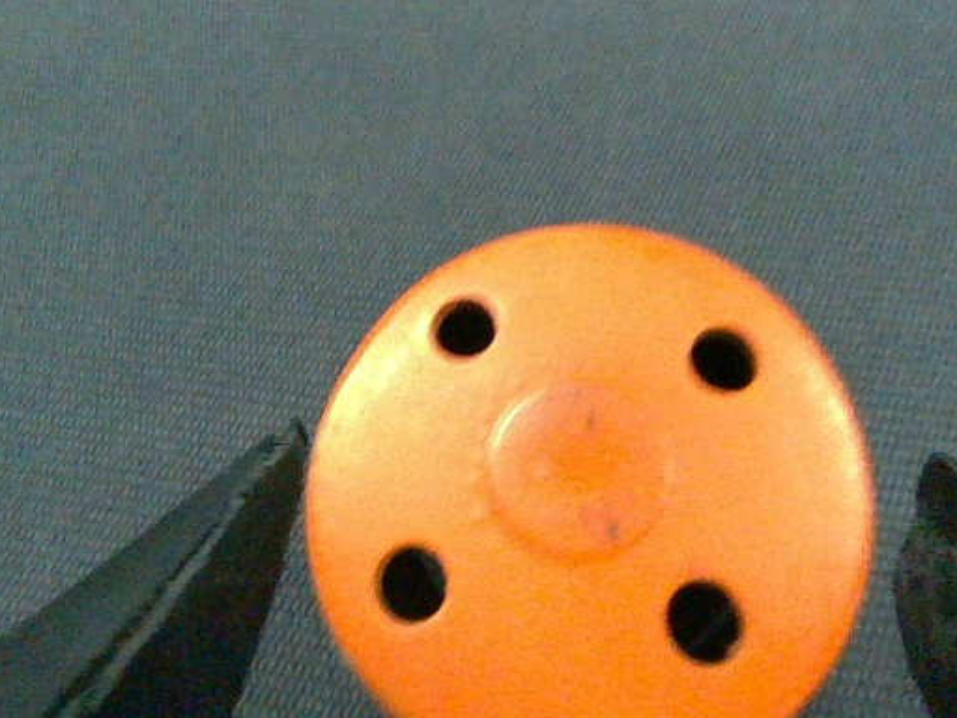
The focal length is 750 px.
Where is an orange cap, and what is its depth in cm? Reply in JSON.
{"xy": [593, 485], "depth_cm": 6.9}
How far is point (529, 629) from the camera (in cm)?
6.7
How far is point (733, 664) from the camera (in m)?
0.066
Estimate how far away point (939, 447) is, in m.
0.131
